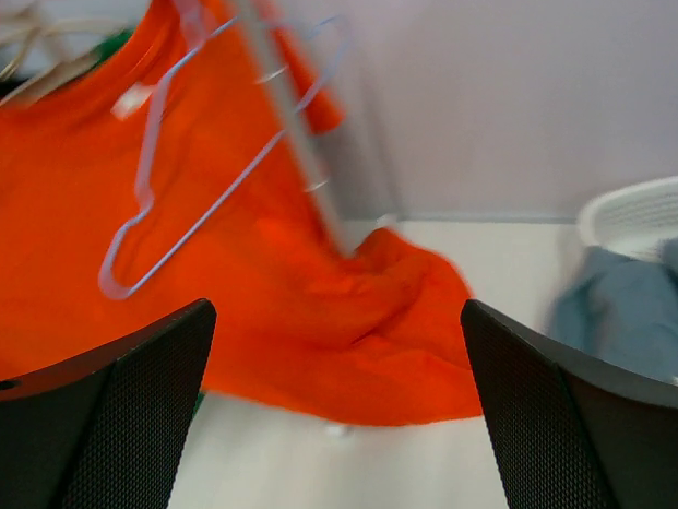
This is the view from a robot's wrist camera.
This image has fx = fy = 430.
Estimate the true distance between the surface at column 616, row 248 and the surface at column 392, row 173. Answer in inches. Number only. Answer: 13.6
closer one? the surface at column 128, row 418 / the surface at column 616, row 248 Answer: surface at column 128, row 418
Say which is more distant from the camera: the surface at column 126, row 225 or the surface at column 392, row 173. Answer: surface at column 392, row 173
Estimate the distance that separates the surface at column 126, row 225 and the surface at column 188, row 255. Answer in inches. Number only. Answer: 2.6
depth of the surface at column 384, row 368
Answer in inches. Number only. Answer: 21.9
does the surface at column 32, row 286 sit closer to the lens than the surface at column 188, row 255 does Answer: Yes.
Estimate the true distance between the surface at column 384, row 368 and the surface at column 32, row 286. Answer in inches. Number only. Answer: 15.5
